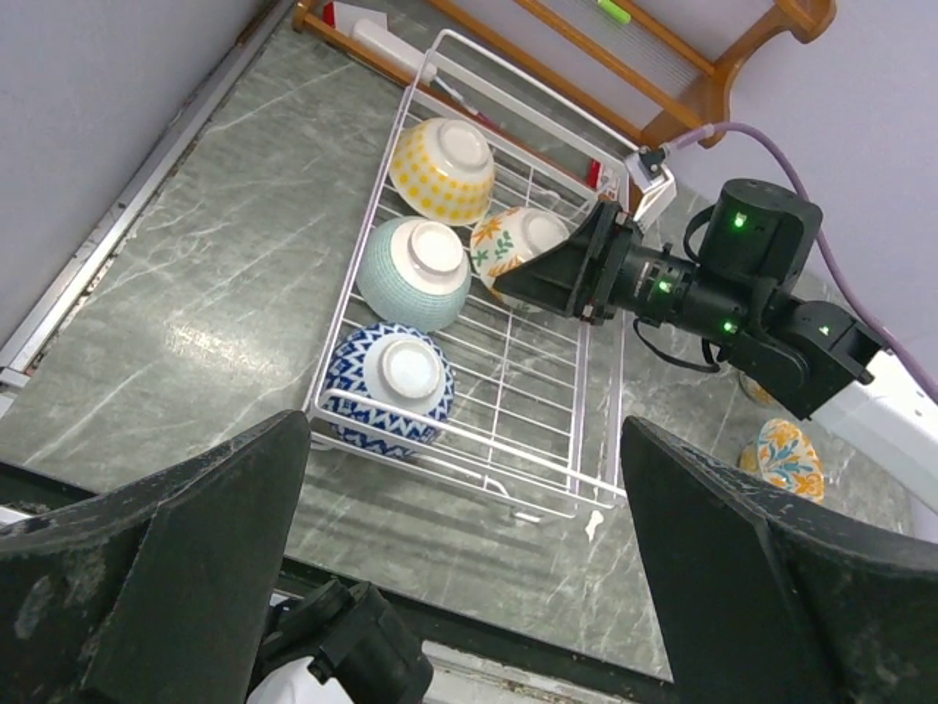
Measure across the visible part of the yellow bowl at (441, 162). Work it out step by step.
Real span ~ 10.2 cm
Edge pixels: (391, 162), (492, 179)
Apparent span = sqrt((492 - 391)**2 + (179 - 162)**2) = 102 px
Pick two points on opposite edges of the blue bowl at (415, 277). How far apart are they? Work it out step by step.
Real span ~ 9.6 cm
Edge pixels: (364, 255), (467, 290)
Apparent span = sqrt((467 - 364)**2 + (290 - 255)**2) = 109 px
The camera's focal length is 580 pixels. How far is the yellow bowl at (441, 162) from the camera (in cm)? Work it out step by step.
Depth = focal length * real span / apparent span = 580 * 10.2 / 102 = 58.0 cm
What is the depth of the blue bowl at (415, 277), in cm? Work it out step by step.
Depth = focal length * real span / apparent span = 580 * 9.6 / 109 = 51.1 cm
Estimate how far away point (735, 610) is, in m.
0.088
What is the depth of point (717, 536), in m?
0.094
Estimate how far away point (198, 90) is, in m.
0.574
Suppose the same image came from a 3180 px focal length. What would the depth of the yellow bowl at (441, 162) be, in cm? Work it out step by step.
Depth = focal length * real span / apparent span = 3180 * 10.2 / 102 = 318.0 cm
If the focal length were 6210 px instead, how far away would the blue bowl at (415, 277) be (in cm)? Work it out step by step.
Depth = focal length * real span / apparent span = 6210 * 9.6 / 109 = 546.9 cm
